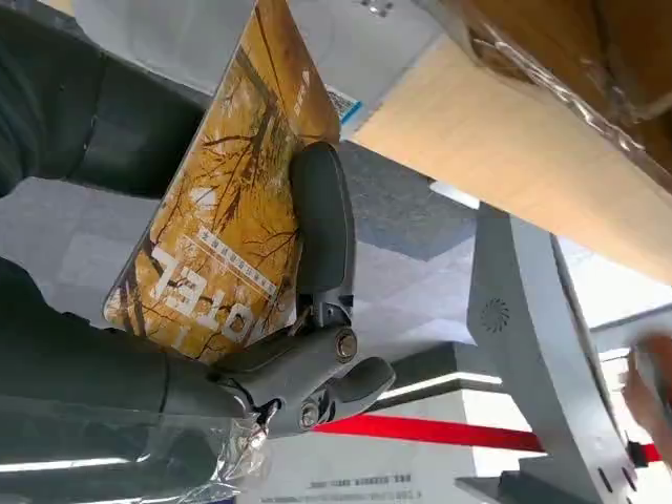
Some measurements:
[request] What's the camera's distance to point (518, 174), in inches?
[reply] 12.0 inches.
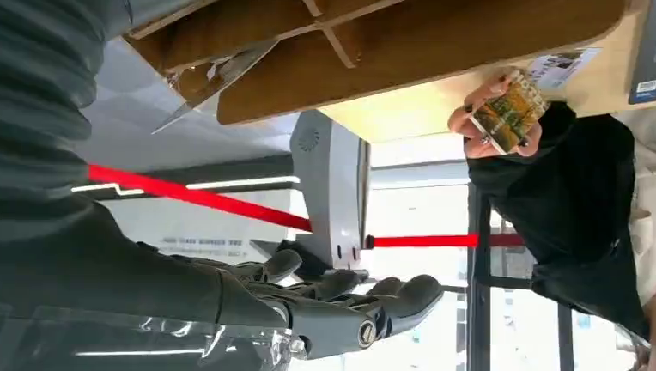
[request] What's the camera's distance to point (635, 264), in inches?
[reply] 23.8 inches.
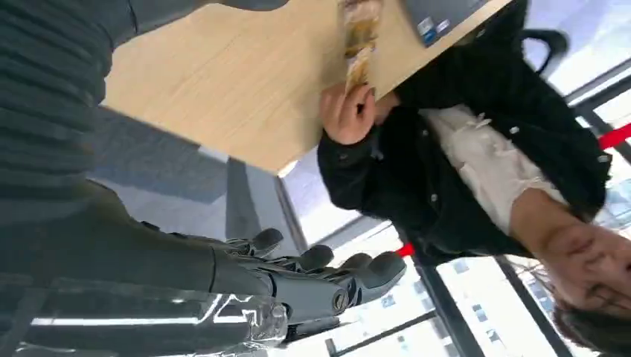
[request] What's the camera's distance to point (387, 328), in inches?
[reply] 139.3 inches.
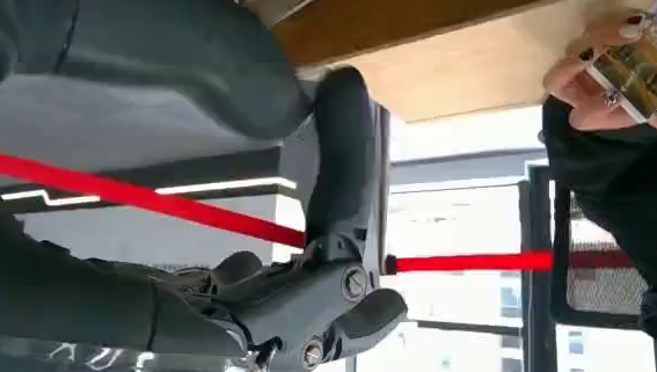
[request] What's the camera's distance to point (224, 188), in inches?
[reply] 144.8 inches.
